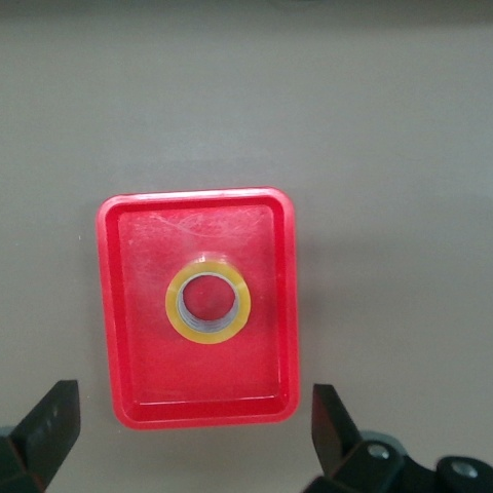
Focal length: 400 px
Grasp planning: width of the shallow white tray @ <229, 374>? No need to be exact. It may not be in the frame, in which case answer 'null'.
null
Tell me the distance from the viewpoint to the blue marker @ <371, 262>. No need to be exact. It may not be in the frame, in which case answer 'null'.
null
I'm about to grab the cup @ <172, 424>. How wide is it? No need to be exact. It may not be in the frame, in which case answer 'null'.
null
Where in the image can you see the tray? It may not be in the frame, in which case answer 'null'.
<195, 413>
